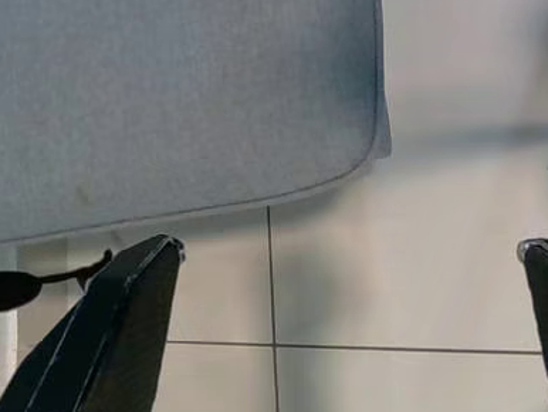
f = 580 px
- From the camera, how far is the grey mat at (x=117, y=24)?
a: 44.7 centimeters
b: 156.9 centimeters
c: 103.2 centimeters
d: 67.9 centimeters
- a
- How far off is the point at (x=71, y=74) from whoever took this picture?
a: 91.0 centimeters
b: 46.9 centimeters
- b
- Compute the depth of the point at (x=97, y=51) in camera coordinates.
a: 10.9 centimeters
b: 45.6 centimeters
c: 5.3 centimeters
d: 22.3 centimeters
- b
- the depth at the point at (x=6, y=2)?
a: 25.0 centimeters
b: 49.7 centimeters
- b
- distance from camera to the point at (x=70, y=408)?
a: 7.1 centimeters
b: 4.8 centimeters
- a
